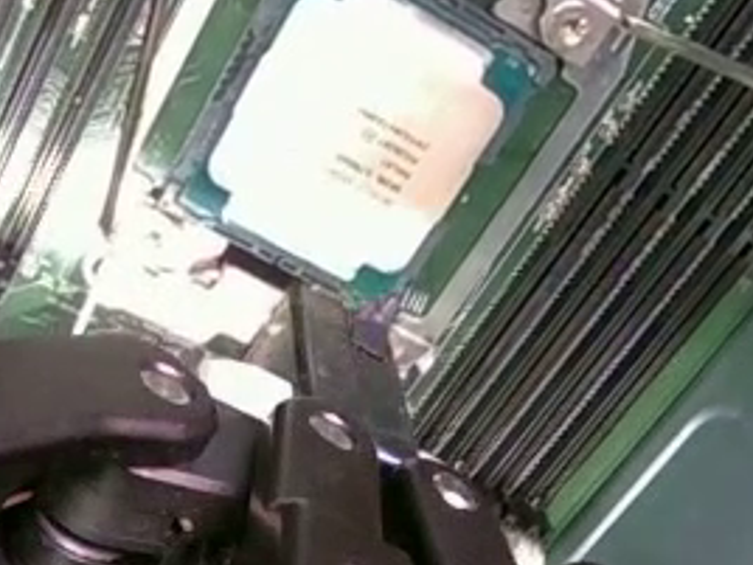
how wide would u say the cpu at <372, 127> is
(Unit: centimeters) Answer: Close to 4.4 centimeters.
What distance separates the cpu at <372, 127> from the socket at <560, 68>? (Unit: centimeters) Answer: Just about 3.6 centimeters.
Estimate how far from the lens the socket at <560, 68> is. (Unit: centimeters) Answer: The socket at <560, 68> sits about 20.0 centimeters away.
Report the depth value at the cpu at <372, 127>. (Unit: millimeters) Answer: Close to 199 millimeters.
